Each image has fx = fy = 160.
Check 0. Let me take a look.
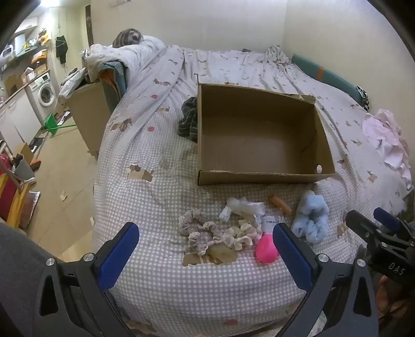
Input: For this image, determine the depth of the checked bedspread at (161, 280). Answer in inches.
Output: I'd estimate 7.4 inches.
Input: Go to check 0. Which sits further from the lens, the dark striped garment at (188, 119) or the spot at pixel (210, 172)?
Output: The dark striped garment at (188, 119) lies farther out.
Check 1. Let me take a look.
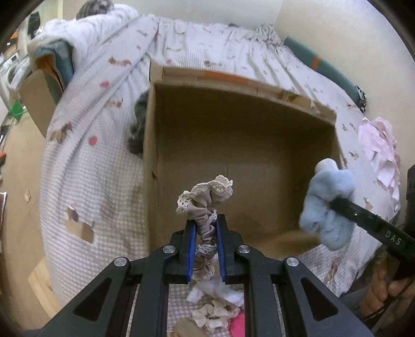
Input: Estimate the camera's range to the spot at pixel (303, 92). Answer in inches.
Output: 21.1 inches from the camera.
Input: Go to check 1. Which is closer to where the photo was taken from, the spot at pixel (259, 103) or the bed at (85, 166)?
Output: Should be the spot at pixel (259, 103).
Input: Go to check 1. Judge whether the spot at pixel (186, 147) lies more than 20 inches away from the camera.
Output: No.
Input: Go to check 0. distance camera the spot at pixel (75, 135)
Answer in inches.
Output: Looks like 47.2 inches.
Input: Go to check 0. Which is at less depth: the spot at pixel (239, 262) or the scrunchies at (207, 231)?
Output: Looks like the spot at pixel (239, 262).
